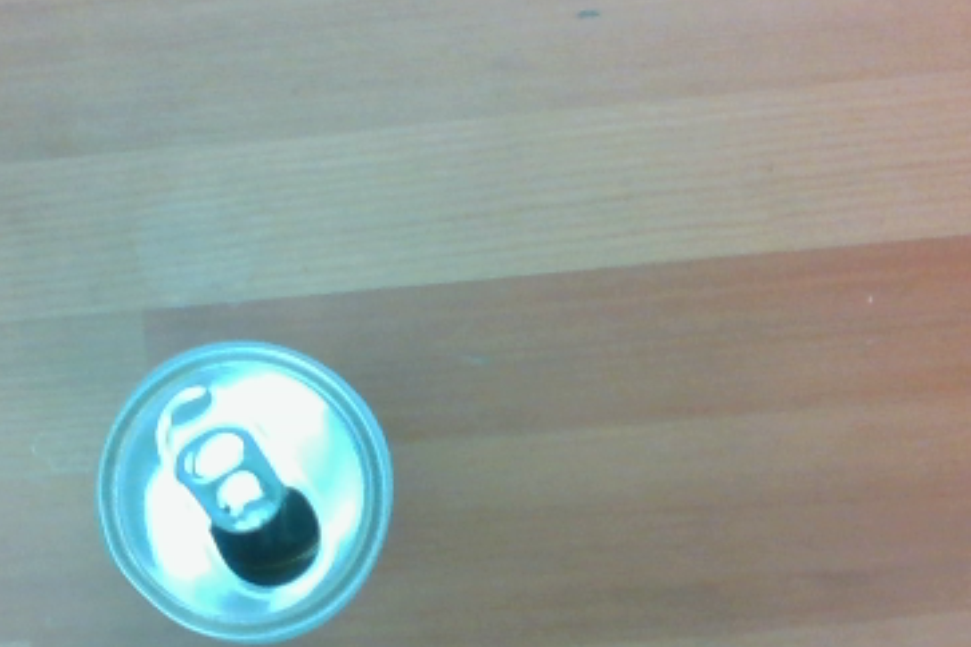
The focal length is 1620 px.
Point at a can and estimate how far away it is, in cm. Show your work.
Position in the image: (244, 466)
Endpoints: (180, 622), (311, 359)
Span in the image = √((311 − 180)² + (622 − 359)²) = 294 px
Actual span ≈ 5.5 cm
Distance = focal length × actual span / span in the image = 1620 × 5.5 / 294 = 30.3 cm
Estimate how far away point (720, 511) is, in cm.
43.2
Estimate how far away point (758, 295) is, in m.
0.434
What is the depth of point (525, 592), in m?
0.432
